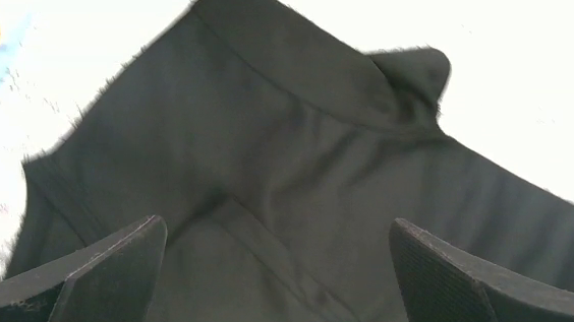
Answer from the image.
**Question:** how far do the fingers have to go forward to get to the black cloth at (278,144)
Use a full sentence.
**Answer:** The black cloth at (278,144) lies ahead of the gripper tips, along the gripper axis, by 94 mm.

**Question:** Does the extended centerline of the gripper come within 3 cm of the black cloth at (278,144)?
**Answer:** No.

